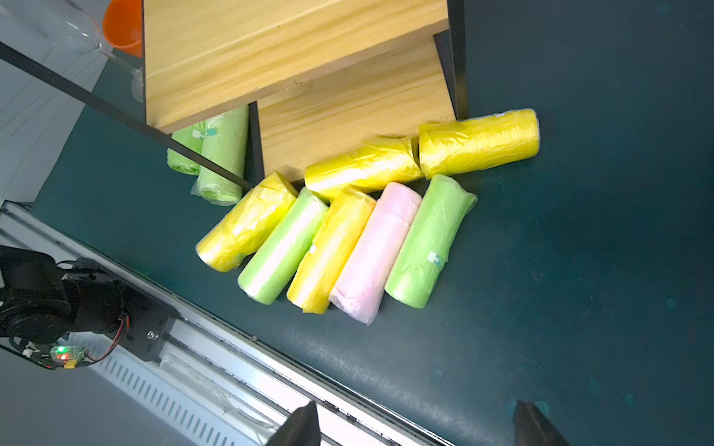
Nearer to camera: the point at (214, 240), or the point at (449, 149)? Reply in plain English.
The nearer one is the point at (449, 149).
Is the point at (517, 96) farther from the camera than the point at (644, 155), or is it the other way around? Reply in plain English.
Farther: the point at (517, 96)
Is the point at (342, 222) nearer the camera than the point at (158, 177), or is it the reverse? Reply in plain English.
The point at (342, 222) is nearer.
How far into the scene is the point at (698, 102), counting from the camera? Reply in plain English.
I'd estimate 327 mm.
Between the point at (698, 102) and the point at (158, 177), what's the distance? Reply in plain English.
It's about 737 mm.
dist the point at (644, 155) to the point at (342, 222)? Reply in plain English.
approx 356 mm
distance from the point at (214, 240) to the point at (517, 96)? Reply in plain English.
About 417 mm apart.
